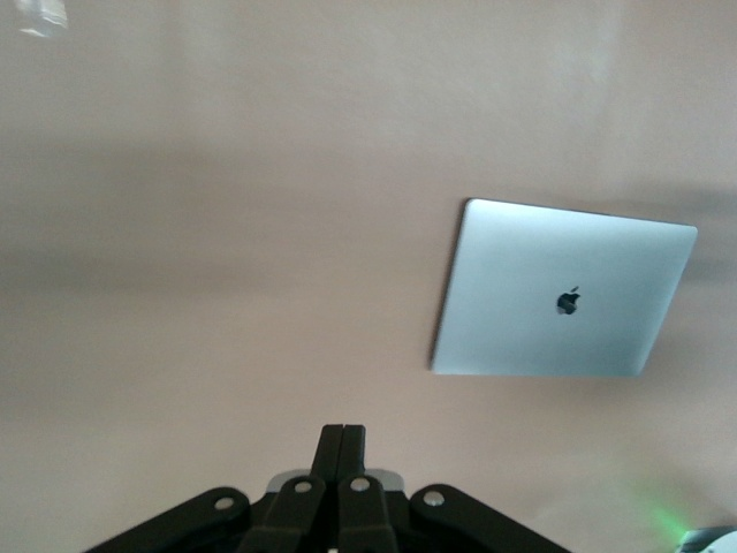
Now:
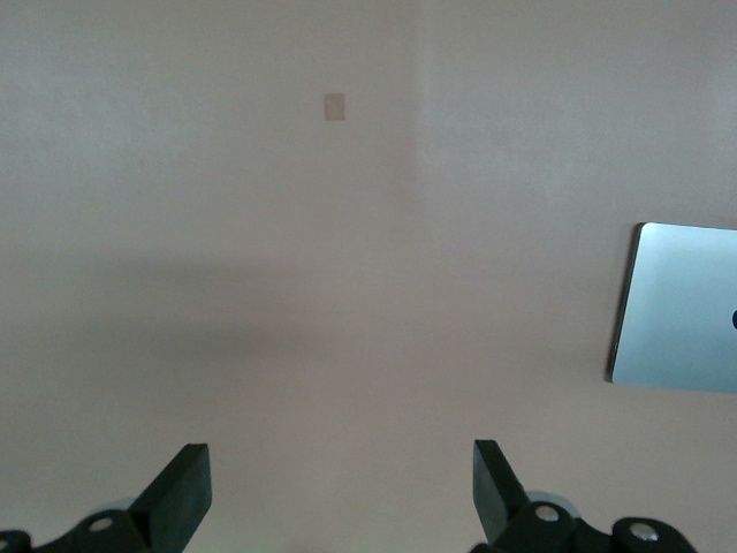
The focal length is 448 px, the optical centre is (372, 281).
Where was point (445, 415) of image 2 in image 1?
[246, 414]
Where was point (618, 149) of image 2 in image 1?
[444, 106]
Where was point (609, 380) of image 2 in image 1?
[429, 369]
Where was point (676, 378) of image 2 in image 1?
[498, 363]
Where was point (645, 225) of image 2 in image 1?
[472, 201]
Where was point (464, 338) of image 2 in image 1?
[262, 330]
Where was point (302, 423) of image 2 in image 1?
[65, 435]
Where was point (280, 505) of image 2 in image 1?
[50, 524]
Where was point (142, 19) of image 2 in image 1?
out of view
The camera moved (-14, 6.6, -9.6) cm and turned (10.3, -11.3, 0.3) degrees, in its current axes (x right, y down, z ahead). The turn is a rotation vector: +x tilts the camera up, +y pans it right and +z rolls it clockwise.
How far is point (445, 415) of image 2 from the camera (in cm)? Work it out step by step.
In image 1: (246, 414)
Lens distortion: small
With the camera's turn undone = (246, 414) rotated by (-10.3, 11.3, -0.3) degrees = (333, 501)
Shift in x = 333 − 445 = -112 px
Pixels from centre = 333 − 372 = -39 px
Depth = (focal length × move right − pixels from centre × move ahead) / shift = (448 × (-14) − (-39) × (-9.6)) / (-112) = (-6272 − 374.4) / (-112) = -6646.4 / (-112) = 59.3 cm
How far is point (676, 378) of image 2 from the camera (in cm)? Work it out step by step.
In image 1: (498, 363)
Lens distortion: small
With the camera's turn undone = (498, 363) rotated by (-10.3, 11.3, -0.3) degrees = (611, 460)
Shift in y = 460 − 378 = 82 px
Pixels from centre = 460 − 281 = 179 px
Depth = (focal length × move down − pixels from centre × move ahead) / shift = (448 × 6.6 − 179 × (-9.6)) / 82 = (2956.8 − (-1718.4)) / 82 = 4675.2 / 82 = 57.0 cm
